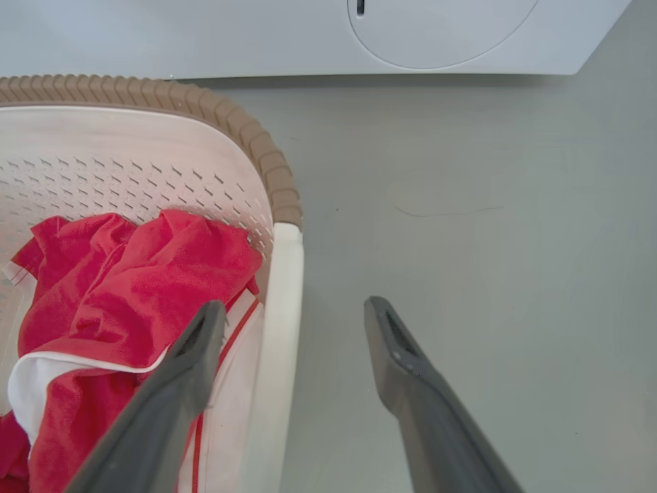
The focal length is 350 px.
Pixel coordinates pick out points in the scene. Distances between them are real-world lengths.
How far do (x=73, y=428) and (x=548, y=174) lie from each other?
332 millimetres

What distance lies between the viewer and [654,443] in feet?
0.727

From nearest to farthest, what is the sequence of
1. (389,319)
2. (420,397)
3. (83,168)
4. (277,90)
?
(420,397), (389,319), (83,168), (277,90)

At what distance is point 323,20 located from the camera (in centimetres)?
20.7

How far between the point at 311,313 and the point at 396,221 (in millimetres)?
95

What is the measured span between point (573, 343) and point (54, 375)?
0.979 ft

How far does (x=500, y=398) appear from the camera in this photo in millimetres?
235

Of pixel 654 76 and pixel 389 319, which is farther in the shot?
pixel 654 76

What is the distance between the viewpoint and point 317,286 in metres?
0.261

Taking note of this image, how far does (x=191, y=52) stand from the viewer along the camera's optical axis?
235 mm

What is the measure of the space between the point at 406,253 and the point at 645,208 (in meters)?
0.167

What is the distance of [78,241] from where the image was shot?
223 mm

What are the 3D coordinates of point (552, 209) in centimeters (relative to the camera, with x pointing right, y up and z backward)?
(16.0, 2.6, -26.5)

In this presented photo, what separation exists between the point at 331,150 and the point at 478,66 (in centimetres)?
11.6

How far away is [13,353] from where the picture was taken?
236mm

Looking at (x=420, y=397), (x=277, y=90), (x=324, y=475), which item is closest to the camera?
(x=420, y=397)

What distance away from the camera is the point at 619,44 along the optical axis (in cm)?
29.3

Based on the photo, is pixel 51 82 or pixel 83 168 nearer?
pixel 51 82

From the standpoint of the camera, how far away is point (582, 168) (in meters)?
0.271

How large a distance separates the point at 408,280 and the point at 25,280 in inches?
11.76

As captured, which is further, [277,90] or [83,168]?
[277,90]

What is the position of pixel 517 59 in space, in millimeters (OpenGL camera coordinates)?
(119, 118, -231)

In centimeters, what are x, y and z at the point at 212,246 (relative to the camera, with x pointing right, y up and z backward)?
(-6.3, -0.1, -18.3)
